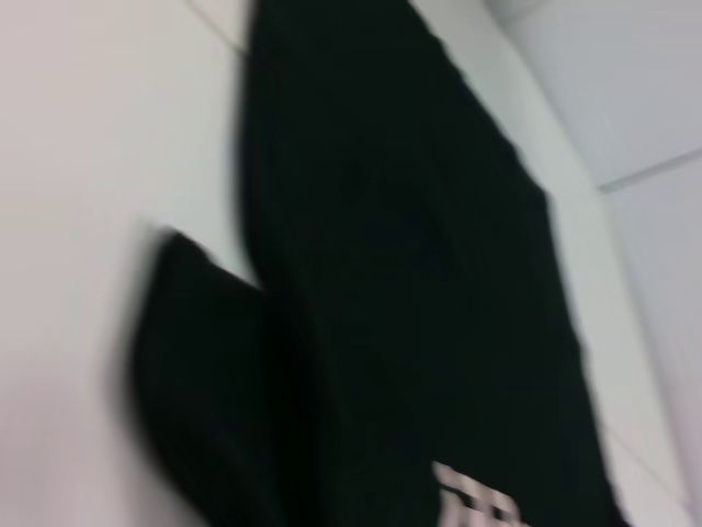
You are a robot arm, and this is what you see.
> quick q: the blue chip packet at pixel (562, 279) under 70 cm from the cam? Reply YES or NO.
No blue chip packet in view.
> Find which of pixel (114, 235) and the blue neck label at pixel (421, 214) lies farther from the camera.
Not in the image.
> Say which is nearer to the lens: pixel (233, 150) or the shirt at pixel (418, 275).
pixel (233, 150)
